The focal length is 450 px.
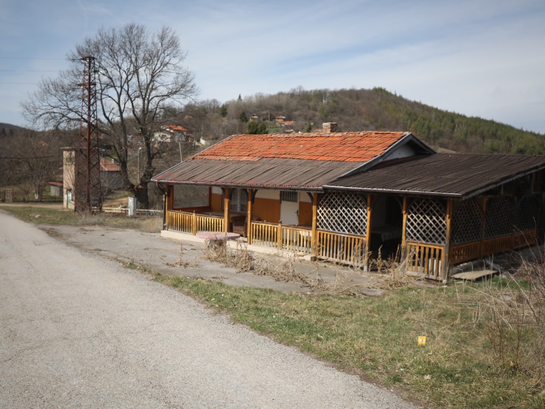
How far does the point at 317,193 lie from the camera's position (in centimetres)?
1416

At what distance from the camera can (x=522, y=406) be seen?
4831mm

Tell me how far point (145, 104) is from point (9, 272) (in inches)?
929

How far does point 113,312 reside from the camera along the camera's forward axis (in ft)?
26.5

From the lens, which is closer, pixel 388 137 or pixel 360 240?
pixel 360 240

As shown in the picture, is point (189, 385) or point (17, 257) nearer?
point (189, 385)

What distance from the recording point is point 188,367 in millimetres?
5771

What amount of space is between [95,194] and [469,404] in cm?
2981

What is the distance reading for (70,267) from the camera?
1222 centimetres

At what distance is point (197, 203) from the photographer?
3341cm

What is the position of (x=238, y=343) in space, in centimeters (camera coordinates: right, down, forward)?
(-51, 210, 670)

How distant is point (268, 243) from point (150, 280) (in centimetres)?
581

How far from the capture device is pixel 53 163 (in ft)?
183

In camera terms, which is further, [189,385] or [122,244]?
[122,244]

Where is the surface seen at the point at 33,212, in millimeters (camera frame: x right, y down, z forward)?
(-18117, 580, 33356)

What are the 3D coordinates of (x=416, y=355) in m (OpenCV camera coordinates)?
(1.99, 2.09, 6.24)

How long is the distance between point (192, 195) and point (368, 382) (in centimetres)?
2990

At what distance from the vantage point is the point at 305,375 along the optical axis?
564 cm

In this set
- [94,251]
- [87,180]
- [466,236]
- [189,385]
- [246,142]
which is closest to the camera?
[189,385]

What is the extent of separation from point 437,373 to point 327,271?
720 cm

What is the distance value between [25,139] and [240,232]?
5429cm

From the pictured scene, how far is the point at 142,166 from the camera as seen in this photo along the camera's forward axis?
138 feet

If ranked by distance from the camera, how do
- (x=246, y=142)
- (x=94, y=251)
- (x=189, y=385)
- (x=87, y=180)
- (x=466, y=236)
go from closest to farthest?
(x=189, y=385)
(x=466, y=236)
(x=94, y=251)
(x=246, y=142)
(x=87, y=180)
